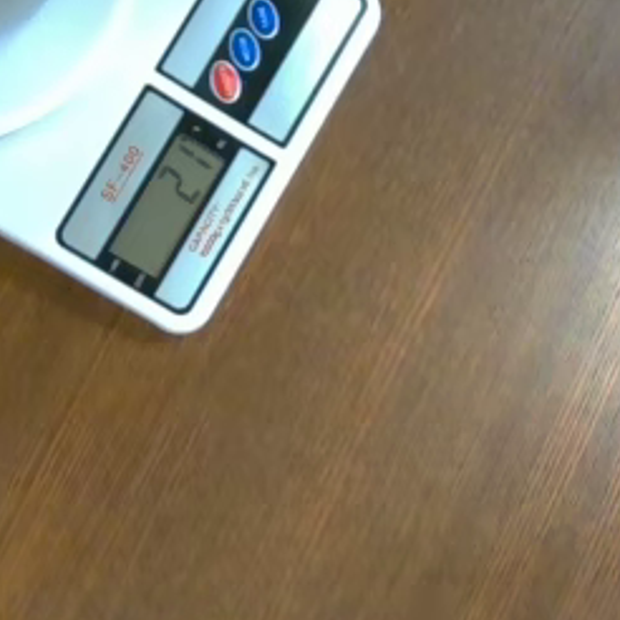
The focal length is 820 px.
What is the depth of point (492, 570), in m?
0.303
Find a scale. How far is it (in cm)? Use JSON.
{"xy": [99, 102], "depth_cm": 29.7}
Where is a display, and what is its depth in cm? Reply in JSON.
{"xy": [177, 190], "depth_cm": 29.9}
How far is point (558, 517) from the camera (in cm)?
30.5
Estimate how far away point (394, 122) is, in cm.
32.1
